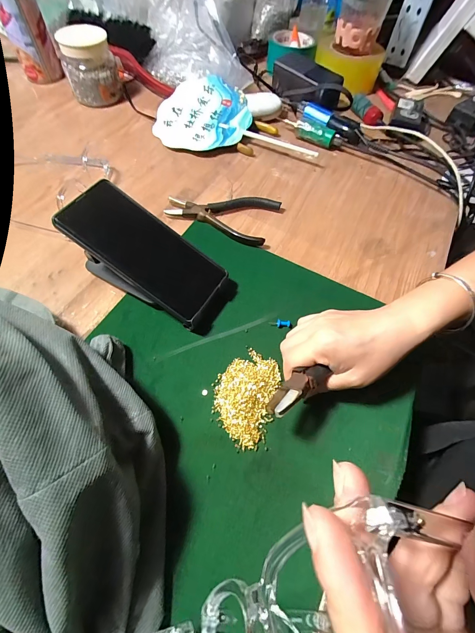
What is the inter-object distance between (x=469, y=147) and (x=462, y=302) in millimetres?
411

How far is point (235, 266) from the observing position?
13.95 inches

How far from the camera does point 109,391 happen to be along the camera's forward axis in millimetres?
233

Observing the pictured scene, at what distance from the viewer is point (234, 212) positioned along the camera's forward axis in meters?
0.40

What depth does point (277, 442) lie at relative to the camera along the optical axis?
0.26m

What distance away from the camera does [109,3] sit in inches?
22.88

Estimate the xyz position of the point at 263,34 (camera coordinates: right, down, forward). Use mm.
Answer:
(55, -601, 640)

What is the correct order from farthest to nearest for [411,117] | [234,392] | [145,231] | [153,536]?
[411,117]
[145,231]
[234,392]
[153,536]

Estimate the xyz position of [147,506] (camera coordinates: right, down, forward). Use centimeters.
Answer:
(-6.7, 14.1, 22.2)

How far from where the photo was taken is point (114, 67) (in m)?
0.50

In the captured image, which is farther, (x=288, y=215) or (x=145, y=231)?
(x=288, y=215)

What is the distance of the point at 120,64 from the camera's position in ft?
1.85

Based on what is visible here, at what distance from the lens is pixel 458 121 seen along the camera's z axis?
0.52 meters

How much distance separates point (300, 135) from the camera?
48.9 centimetres

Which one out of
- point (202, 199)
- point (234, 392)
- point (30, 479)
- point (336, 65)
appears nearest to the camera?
point (30, 479)

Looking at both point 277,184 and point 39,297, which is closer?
point 39,297

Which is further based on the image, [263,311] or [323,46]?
[323,46]

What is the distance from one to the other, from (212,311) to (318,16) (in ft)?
2.27

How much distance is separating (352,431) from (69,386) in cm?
23.1

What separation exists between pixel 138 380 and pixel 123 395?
52 mm

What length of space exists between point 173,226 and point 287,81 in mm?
368

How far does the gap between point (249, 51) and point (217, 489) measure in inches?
32.04

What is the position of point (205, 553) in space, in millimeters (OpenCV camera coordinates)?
(-24, 174, 220)
